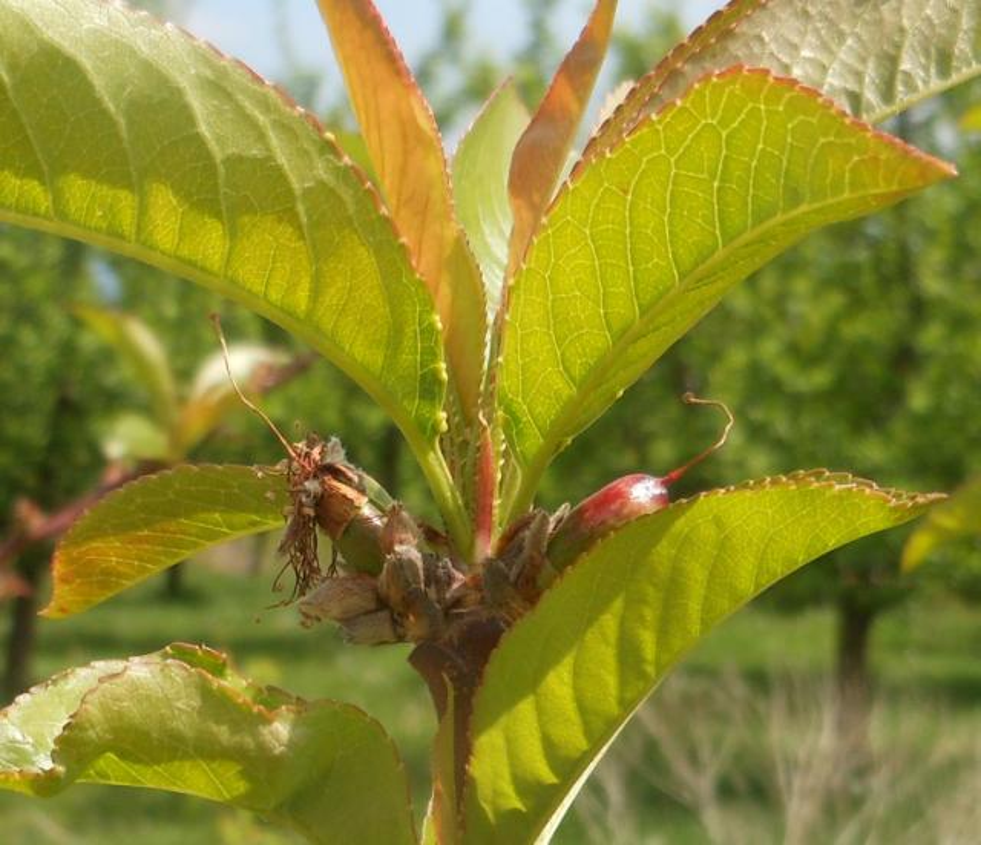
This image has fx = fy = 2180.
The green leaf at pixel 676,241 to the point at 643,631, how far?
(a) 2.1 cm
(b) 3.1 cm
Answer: b
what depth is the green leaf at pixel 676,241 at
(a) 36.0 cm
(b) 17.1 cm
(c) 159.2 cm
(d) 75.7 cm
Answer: b
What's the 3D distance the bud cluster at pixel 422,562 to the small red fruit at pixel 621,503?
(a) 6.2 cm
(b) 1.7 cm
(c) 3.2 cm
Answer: b
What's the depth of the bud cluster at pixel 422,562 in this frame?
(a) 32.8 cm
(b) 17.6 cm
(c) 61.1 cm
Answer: b
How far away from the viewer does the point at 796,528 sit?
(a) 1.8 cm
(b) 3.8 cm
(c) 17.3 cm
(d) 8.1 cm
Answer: c
